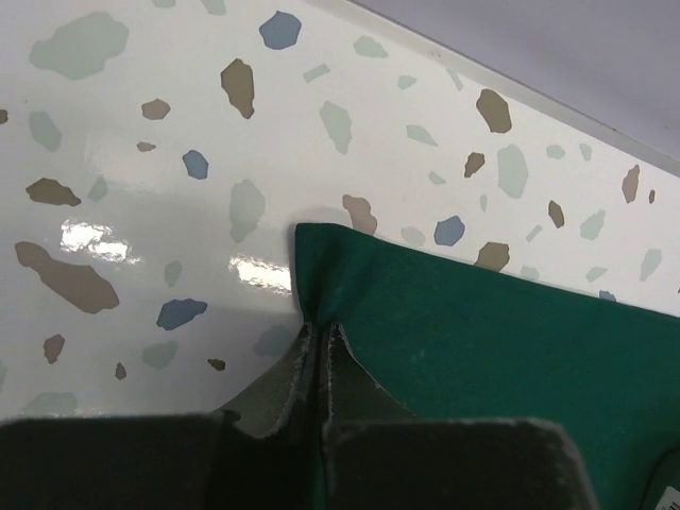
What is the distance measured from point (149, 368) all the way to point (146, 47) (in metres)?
0.103

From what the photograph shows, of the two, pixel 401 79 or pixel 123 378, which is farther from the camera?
pixel 401 79

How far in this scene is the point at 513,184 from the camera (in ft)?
0.611

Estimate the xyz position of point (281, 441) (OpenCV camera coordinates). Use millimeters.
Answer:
(-8, 22, 50)

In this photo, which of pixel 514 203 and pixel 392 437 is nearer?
pixel 392 437

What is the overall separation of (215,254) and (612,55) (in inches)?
7.52

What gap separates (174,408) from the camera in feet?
0.450

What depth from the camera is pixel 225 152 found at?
0.461 ft

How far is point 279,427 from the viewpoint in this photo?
0.062 metres

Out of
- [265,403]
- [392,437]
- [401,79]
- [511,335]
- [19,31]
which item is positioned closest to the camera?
[392,437]

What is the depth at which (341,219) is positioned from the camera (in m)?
0.156

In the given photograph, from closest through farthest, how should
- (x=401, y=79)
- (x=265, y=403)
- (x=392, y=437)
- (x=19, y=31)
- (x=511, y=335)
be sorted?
(x=392, y=437), (x=265, y=403), (x=19, y=31), (x=401, y=79), (x=511, y=335)

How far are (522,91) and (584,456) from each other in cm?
18.1

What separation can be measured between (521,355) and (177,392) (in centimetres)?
14.5

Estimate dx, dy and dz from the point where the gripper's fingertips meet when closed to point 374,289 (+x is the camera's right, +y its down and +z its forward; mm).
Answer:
(19, -12, 11)

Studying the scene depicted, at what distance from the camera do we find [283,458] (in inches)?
1.95

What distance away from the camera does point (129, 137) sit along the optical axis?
0.426 ft

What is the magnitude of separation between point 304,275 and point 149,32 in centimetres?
9.4

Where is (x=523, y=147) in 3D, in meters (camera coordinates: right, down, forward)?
(0.080, -0.051, 0.188)

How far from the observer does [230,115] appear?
5.54 inches

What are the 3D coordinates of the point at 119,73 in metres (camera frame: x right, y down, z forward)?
(-0.071, -0.058, 0.128)

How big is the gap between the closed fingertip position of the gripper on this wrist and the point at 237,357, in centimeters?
3.2

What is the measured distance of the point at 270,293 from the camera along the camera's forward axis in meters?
0.147

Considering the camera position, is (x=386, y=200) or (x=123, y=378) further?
(x=386, y=200)

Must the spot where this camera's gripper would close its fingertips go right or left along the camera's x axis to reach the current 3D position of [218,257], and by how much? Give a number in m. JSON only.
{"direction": "left", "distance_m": 0.036}

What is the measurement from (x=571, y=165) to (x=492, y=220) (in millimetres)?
55

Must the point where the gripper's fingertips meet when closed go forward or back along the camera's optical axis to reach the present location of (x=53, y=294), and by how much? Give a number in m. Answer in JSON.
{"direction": "back", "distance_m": 0.024}
